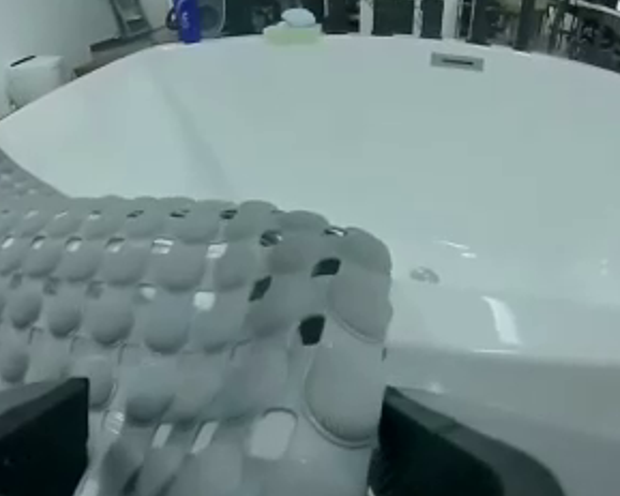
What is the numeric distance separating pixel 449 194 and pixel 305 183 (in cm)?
33.9

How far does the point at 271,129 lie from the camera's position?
2.341ft

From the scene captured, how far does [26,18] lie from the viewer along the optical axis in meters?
2.010

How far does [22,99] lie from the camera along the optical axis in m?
2.085

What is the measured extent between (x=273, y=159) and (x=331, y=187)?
0.153m

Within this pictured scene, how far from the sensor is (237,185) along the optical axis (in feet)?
2.552

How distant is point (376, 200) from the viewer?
2.570 ft

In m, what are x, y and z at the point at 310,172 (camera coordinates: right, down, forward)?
(0.003, -0.177, 0.760)

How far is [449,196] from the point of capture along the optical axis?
760 millimetres

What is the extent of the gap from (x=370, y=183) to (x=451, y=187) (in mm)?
191

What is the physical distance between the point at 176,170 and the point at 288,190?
0.274m

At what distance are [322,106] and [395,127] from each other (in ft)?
0.544

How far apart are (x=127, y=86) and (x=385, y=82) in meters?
0.561

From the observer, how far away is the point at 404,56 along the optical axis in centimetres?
62.2

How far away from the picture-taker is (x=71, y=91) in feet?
1.527

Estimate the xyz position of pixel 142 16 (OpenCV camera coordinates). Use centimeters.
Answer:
(-213.7, -322.4, 343.4)

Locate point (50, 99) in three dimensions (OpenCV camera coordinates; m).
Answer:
(-0.451, -0.271, 0.425)

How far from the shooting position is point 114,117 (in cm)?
55.2
